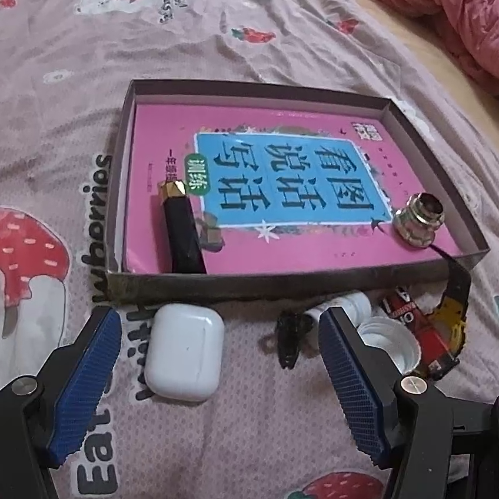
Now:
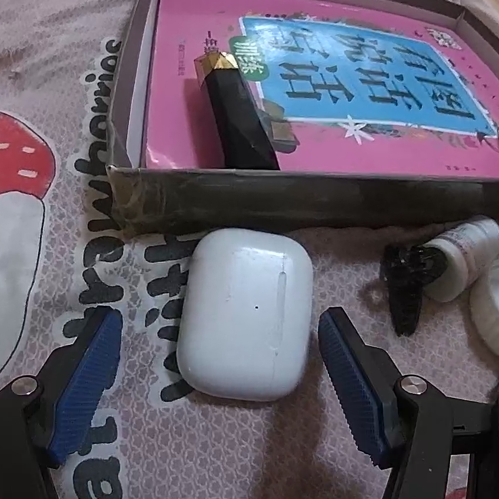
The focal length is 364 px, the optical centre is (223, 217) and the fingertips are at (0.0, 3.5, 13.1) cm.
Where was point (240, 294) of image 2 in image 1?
[179, 340]
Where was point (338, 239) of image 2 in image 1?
[245, 308]
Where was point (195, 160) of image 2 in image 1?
[156, 260]
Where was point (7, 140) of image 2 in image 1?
[33, 237]
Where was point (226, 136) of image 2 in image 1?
[174, 250]
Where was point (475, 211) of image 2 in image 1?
[353, 286]
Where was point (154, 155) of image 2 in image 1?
[131, 255]
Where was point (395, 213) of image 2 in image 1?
[290, 290]
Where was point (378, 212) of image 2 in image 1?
[275, 290]
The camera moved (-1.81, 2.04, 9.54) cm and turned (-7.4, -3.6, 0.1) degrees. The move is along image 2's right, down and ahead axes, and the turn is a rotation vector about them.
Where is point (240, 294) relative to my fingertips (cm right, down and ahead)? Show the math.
Same point in image 1: (179, 340)
Lens distortion: too large to triangulate
Depth ≈ 11.6 cm
Right of the camera = (x − centre x) × depth / focal length = (240 − 223) × 11.6 / 364 = 0.5 cm
Down from the camera = (y − centre y) × depth / focal length = (294 − 217) × 11.6 / 364 = 2.5 cm
Offset = (right, down, depth) − fingertips = (0.5, 2.5, 11.6) − (0.0, 3.5, 13.1) = (0.5, -1.0, -1.5) cm
Is that point where the fingertips would close? maybe
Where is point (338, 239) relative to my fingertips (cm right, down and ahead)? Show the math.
Same point in image 1: (245, 308)
Lens distortion: small
With the camera's turn undone = (245, 308) rotated by (7.4, 3.6, -0.1) degrees = (267, 260)
Parallax in x = 267 − 338 = -71 px
Pixels from centre = 267 − 223 = 44 px
Depth = (focal length × move right − pixels from centre × move ahead) / parallax = (364 × (-1.81) − 44 × 9.54) / (-71) = (-658.84 − 419.76) / (-71) = -1078.6 / (-71) = 15.2 cm
Right of the camera ≈ 5.0 cm
Down from the camera ≈ 0.9 cm
Offset = (right, down, depth) − fingertips = (5.0, 0.9, 15.2) − (0.0, 3.5, 13.1) = (5.0, -2.6, 2.1) cm
Is that point where the fingertips would close? no
